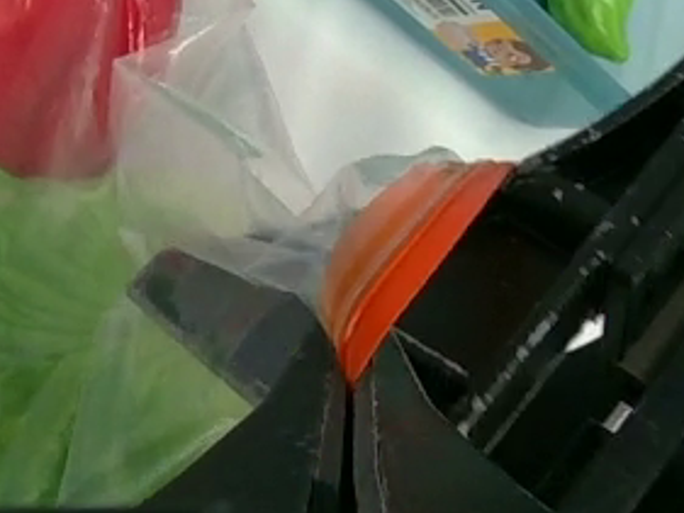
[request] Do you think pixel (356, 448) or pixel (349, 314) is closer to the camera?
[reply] pixel (356, 448)
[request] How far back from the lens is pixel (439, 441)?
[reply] 0.097 m
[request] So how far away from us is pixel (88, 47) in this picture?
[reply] 0.240 m
